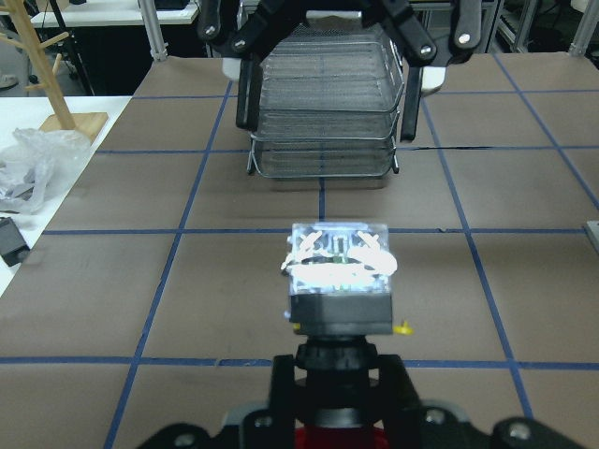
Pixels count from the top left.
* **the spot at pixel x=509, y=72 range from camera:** 112.7cm
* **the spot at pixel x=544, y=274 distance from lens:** 64.5cm
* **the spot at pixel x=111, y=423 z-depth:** 50.5cm
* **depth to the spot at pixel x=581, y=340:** 56.4cm
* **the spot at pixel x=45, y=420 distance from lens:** 51.0cm
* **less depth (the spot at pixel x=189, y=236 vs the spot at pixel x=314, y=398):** the spot at pixel x=314, y=398
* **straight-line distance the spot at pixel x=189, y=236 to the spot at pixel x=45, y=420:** 32.5cm
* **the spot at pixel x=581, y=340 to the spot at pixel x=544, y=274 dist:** 11.3cm
